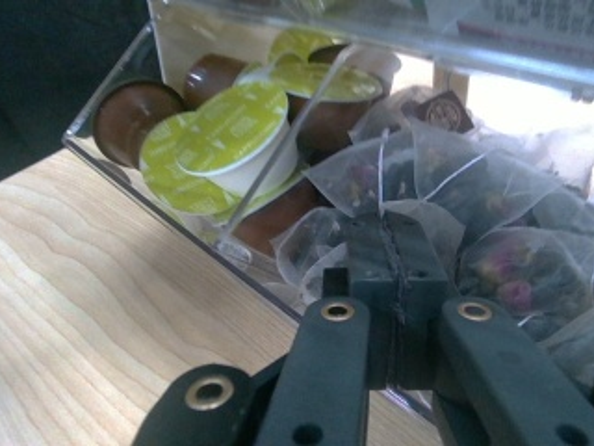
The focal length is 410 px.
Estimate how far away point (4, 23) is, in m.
0.795
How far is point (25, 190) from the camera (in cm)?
31.7
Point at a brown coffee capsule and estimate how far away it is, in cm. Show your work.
Pixel: (143, 101)
Opposite edges: (104, 153), (160, 83)
Apparent span = sqrt((160 - 104)^2 + (153 - 83)^2) = 90 px
Real span ≈ 4.8 cm
Depth = focal length * real span / apparent span = 410 * 4.8 / 90 = 21.9 cm
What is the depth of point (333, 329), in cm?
6.7
